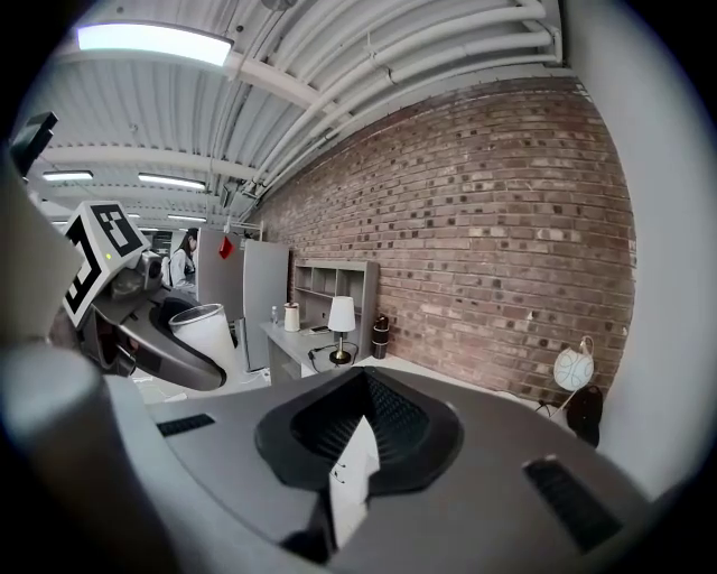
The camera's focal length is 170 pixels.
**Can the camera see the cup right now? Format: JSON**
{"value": true}

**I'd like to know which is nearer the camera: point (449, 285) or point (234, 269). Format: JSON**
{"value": "point (449, 285)"}

